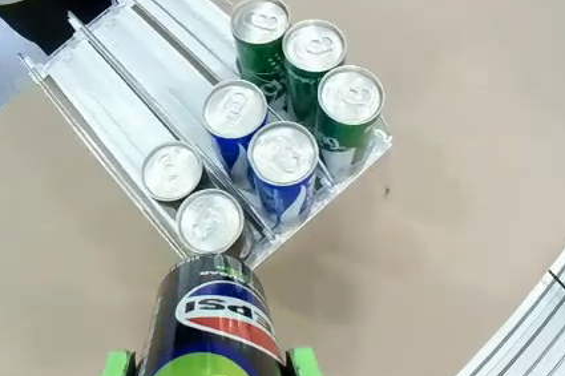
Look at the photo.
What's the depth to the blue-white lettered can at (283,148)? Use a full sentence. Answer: The estimated depth of the blue-white lettered can at (283,148) from the camera is 351 millimetres.
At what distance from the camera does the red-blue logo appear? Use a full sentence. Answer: The photo places the red-blue logo at a depth of 146 millimetres.
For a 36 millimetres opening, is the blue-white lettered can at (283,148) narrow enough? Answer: No
